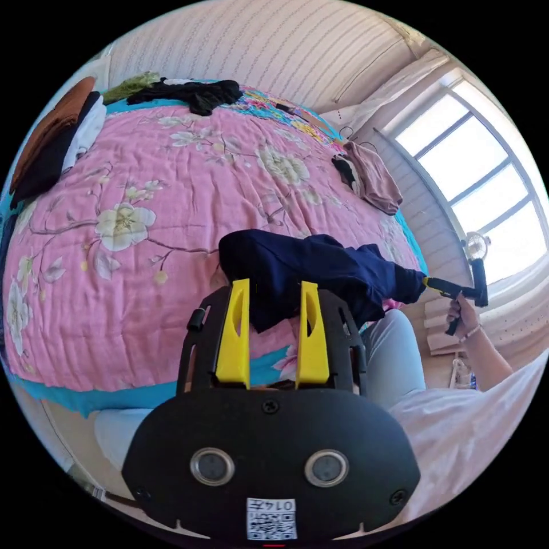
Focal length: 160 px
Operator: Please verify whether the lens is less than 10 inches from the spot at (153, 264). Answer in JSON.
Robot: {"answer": true}
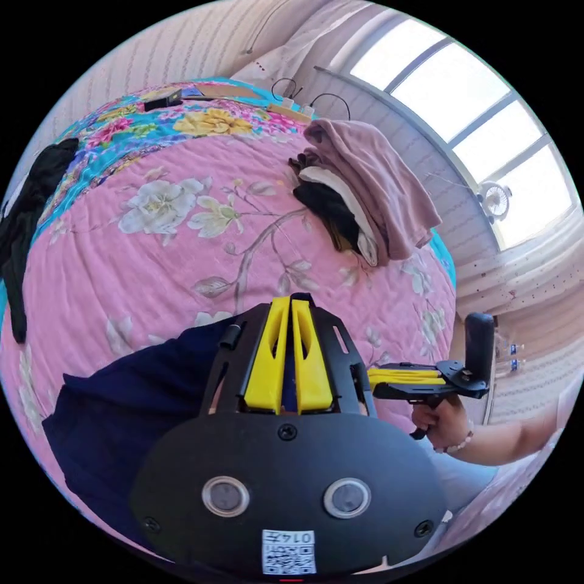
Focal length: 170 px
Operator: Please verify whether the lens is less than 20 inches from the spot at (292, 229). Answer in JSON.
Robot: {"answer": true}
